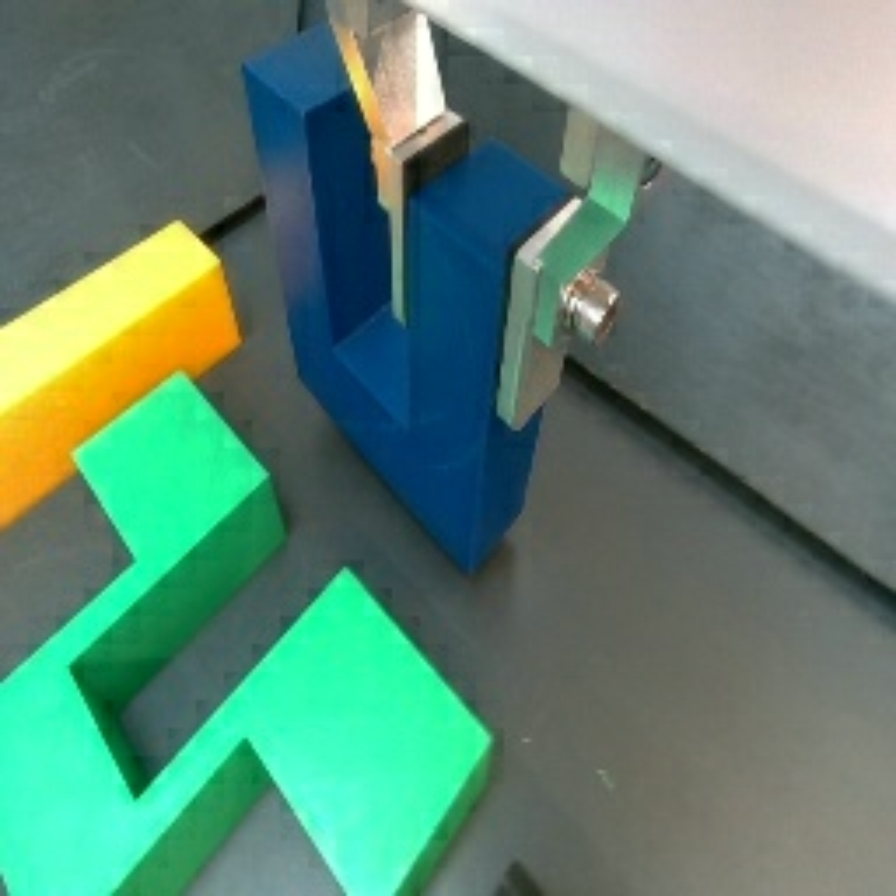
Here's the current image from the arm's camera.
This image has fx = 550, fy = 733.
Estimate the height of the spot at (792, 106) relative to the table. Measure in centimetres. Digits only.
15.3
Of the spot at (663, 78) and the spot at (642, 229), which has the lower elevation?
spot at (642, 229)
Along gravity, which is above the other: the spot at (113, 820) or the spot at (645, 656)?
spot at (113, 820)
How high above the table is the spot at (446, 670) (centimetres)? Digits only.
0.0
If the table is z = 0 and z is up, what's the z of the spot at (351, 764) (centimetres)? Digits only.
3.0
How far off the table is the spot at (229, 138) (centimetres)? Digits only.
2.9
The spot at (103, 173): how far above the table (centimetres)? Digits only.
3.8
